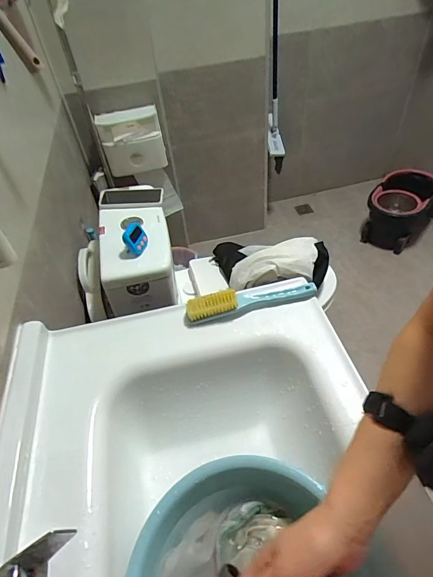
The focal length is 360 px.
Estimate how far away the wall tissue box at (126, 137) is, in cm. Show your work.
Edge pixels: (119, 110), (134, 176)
Physical size parallel to the image plane: about 27.1 cm
Apparent size = sqrt((134 - 119)^2 + (176 - 110)^2) = 68 px
Depth = focal length * physical size / apparent size = 360 * 27.1 / 68 = 143.5 cm
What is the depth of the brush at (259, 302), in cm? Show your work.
Edge pixels: (185, 316), (314, 283)
Physical size parallel to the image plane: about 23.5 cm
Apparent size = sqrt((314 - 185)^2 + (316 - 283)^2) = 133 px
Depth = focal length * physical size / apparent size = 360 * 23.5 / 133 = 63.6 cm
